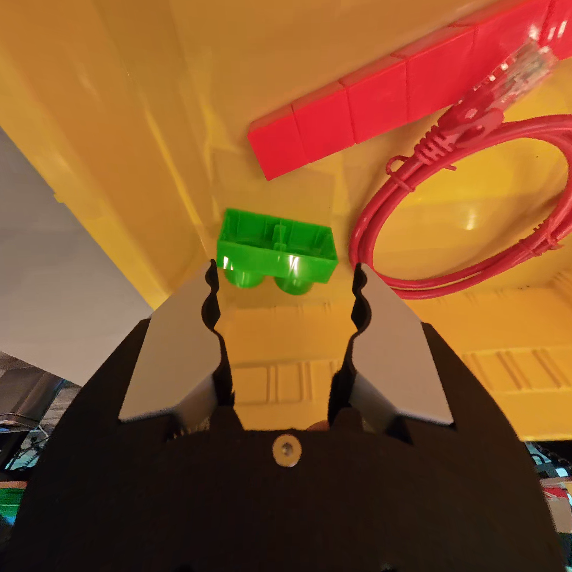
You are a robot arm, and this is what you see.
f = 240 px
I'd like the distance from the camera to the green block at x=275, y=250. Roughly is fine.
0.13 metres.
Estimate how far from the lens the spot at pixel x=483, y=320 is. Roughly is fine.
0.18 metres.
Looking at this photo, would you say the spot at pixel x=57, y=372 is nearer to the camera than the long red bar at x=356, y=105? Yes or no?
No.
Given the spot at pixel x=17, y=220 and the spot at pixel x=133, y=95, return the one closer to the camera.
The spot at pixel x=133, y=95.
